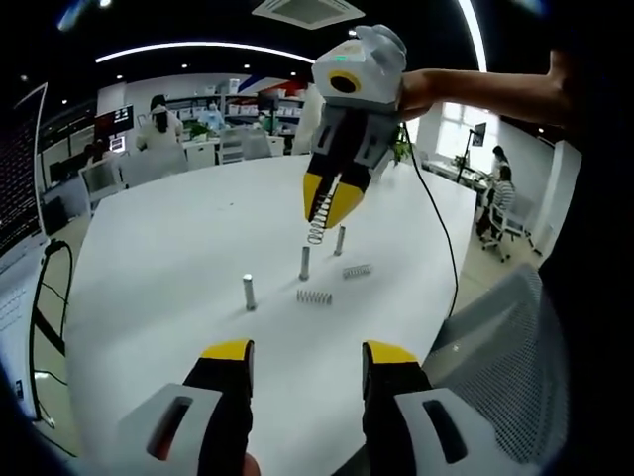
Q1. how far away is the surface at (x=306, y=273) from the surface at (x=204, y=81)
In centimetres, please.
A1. 606.3 centimeters.

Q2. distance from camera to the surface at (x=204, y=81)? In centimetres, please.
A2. 360.5 centimeters.

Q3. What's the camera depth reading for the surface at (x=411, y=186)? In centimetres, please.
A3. 99.8 centimeters.

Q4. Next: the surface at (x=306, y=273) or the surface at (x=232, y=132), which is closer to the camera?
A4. The surface at (x=306, y=273).

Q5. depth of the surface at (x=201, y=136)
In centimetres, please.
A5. 281.6 centimeters.

